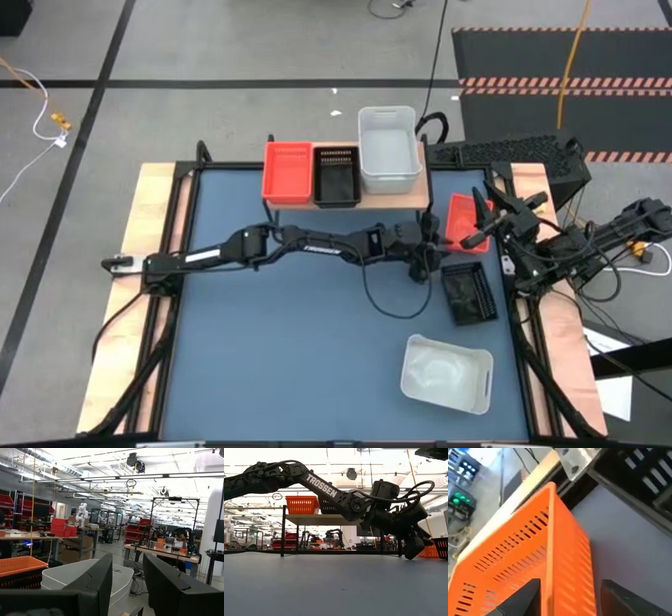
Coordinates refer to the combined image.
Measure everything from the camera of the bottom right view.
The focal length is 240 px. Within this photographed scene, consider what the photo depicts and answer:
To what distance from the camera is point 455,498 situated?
363.8 centimetres

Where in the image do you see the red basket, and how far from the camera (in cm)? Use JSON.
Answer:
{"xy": [519, 564], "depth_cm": 24.3}

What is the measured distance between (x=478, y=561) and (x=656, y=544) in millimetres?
182

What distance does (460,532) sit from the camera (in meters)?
3.597

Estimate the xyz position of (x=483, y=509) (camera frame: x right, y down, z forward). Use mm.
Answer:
(-1082, -310, 3317)

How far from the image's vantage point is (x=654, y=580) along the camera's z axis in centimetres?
13.2

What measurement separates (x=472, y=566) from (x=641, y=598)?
21.3 cm

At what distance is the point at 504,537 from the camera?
0.227m

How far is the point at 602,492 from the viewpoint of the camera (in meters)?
0.213

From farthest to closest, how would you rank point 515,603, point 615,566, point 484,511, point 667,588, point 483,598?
point 484,511 > point 483,598 > point 615,566 > point 667,588 > point 515,603

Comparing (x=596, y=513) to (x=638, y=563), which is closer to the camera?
(x=638, y=563)

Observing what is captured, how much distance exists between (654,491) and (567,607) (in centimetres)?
10.3

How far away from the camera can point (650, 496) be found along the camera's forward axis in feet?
0.550

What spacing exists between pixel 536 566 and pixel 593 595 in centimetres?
9.2

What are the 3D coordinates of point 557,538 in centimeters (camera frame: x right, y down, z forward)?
(-0.2, 0.4, 14.9)

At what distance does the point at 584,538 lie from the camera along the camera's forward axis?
0.186 meters

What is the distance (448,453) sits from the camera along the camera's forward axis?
4072 mm

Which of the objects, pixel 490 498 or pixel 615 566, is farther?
pixel 490 498
